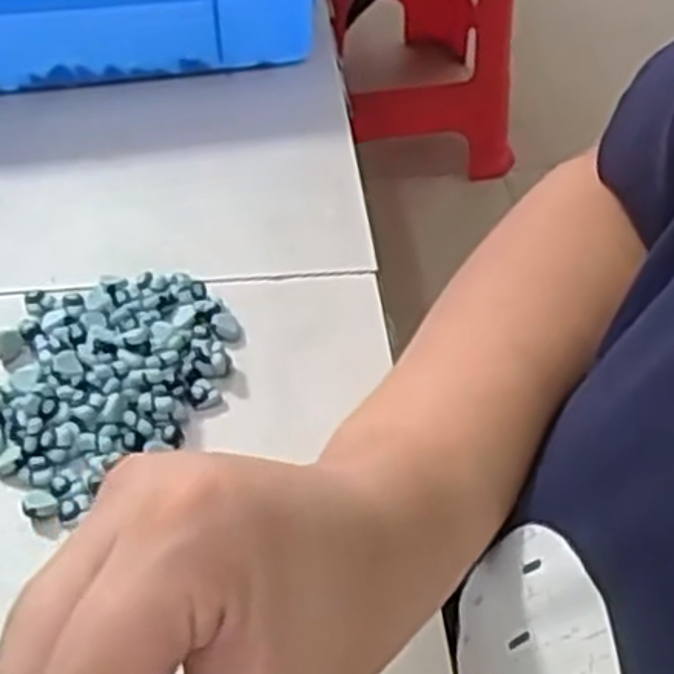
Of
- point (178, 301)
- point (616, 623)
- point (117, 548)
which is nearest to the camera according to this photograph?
point (117, 548)

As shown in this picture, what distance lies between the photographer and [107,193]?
1.538 feet

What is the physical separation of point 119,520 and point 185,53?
368 mm

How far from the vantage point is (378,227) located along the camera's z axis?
5.684 ft

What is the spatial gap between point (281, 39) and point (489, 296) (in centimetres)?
25.8

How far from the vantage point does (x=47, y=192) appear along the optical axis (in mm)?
467

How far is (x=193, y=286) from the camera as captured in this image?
42.3cm

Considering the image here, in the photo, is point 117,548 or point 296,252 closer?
point 117,548

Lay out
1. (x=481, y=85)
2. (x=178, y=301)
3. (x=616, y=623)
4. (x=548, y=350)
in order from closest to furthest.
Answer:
(x=616, y=623) < (x=548, y=350) < (x=178, y=301) < (x=481, y=85)

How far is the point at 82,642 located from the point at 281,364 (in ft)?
0.750

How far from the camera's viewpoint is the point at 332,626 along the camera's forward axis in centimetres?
21.6

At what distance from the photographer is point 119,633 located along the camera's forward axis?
183mm

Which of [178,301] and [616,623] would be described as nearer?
[616,623]

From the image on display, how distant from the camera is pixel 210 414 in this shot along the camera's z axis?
15.17 inches

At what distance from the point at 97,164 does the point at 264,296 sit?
4.48 inches

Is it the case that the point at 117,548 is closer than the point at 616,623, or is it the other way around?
the point at 117,548

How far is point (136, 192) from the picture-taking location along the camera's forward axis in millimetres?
471

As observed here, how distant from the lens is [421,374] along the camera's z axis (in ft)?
0.961

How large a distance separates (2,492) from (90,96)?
9.64 inches

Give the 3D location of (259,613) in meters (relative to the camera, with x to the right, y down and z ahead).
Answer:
(-0.015, 0.055, 0.199)

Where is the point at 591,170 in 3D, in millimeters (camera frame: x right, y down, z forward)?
(90, -58, 360)

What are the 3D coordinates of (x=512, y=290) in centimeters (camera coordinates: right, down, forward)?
(5.6, -1.4, 32.3)

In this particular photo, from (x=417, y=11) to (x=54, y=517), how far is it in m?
1.733
